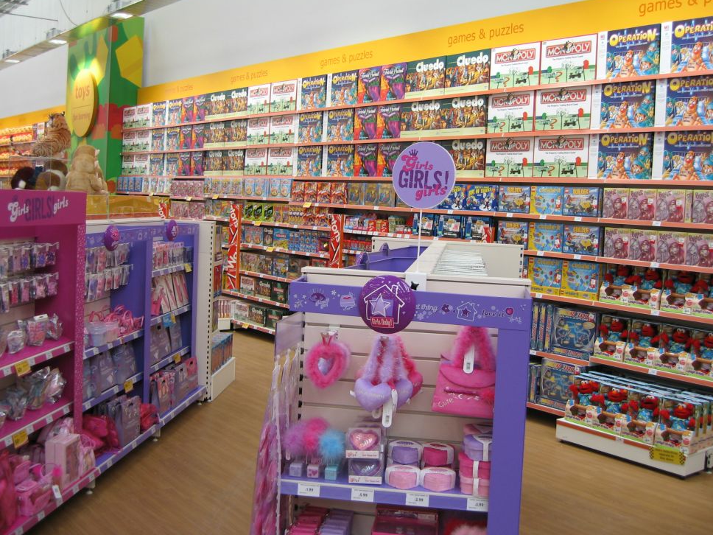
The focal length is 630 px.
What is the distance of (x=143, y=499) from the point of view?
354 cm

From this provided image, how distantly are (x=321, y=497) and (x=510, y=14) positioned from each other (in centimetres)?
515

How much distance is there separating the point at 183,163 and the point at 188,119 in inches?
27.1

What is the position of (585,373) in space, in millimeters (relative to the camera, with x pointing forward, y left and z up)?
(4833, -1750, -814)

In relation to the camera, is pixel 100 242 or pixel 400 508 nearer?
pixel 400 508

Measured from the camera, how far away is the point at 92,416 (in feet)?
12.2

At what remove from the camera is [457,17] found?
20.8 feet

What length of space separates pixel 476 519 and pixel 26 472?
7.22ft

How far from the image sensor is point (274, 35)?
844 cm

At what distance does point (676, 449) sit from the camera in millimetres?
4173

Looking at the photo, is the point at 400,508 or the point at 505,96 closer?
the point at 400,508

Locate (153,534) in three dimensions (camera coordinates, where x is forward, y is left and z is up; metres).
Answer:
(3.17, 1.02, -1.34)

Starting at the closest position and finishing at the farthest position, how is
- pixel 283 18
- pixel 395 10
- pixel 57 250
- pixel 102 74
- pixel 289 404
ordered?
pixel 289 404 → pixel 57 250 → pixel 395 10 → pixel 283 18 → pixel 102 74

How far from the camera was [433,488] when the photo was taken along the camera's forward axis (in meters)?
1.88

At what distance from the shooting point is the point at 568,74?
16.4 feet

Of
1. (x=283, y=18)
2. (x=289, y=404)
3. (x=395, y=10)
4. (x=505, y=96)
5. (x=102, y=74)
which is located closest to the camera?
(x=289, y=404)

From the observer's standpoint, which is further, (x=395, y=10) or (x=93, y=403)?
(x=395, y=10)

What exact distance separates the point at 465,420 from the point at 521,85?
3.88m

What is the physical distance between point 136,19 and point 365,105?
652cm

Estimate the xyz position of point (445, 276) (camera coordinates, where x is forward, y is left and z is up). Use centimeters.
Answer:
(208, -29, -3)

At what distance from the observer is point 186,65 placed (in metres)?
10.2

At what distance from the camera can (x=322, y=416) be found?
218 cm

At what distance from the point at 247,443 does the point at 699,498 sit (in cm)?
292
